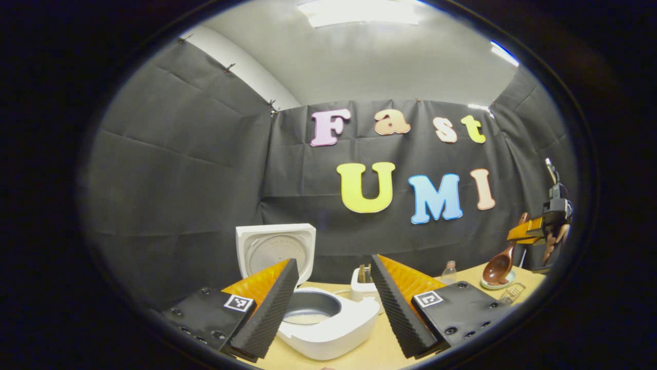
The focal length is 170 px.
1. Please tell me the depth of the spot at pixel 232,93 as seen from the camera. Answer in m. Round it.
0.82 m.
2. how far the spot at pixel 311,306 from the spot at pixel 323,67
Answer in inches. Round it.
115 in.
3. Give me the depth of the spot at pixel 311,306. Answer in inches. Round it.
18 in.
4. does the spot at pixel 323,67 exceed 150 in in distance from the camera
No.
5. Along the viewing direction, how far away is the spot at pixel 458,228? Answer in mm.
742 mm.
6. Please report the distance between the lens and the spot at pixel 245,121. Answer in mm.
973 mm.
